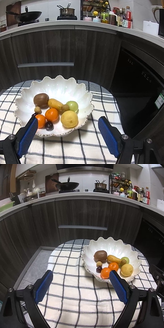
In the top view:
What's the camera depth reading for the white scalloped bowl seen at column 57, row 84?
0.415 m
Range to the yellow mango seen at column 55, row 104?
0.302 m
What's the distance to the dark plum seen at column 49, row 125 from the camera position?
0.257 m
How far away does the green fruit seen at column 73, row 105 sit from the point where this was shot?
0.307 m
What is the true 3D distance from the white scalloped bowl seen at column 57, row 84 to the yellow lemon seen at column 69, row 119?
0.202 m
